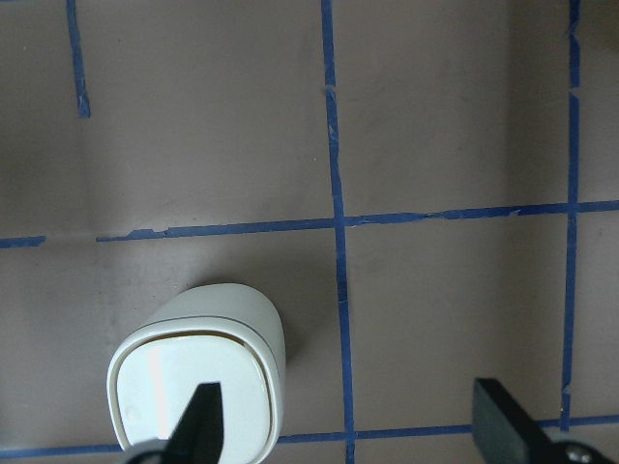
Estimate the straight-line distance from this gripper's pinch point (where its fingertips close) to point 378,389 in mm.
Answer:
350

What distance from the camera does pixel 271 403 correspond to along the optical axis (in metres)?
0.35

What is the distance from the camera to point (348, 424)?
19.41 inches

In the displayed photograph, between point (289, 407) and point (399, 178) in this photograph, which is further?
point (289, 407)

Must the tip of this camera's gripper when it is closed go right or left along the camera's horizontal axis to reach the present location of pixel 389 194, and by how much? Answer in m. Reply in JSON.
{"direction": "right", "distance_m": 0.066}

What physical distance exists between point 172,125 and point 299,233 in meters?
0.17

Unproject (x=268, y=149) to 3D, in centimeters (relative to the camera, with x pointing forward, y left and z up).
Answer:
(44.6, 4.3, 8.2)

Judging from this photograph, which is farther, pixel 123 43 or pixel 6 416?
pixel 6 416

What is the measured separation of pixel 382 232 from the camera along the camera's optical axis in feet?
1.51

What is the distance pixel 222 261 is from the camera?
46.5cm

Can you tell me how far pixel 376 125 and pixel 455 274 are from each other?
172mm

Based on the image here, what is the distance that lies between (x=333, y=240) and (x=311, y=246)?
0.02 m

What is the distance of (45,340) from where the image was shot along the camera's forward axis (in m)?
0.48

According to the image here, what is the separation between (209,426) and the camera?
0.14m

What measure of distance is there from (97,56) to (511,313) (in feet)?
1.61

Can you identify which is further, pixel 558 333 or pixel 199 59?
pixel 558 333

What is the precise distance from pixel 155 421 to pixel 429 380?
0.28 meters

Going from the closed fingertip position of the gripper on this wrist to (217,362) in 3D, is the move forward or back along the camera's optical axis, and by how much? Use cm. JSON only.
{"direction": "forward", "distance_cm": 17.6}

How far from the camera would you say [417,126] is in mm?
442

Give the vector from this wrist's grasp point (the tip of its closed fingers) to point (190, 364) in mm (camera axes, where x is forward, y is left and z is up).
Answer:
(176, 103, -42)

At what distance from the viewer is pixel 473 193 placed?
1.484 feet

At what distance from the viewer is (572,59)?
1.415 ft

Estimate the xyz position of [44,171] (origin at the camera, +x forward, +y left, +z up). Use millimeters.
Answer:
(452, 269, 61)

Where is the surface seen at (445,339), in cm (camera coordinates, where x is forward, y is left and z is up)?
(47.7, -14.2, -11.4)

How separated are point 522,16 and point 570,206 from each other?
0.19m
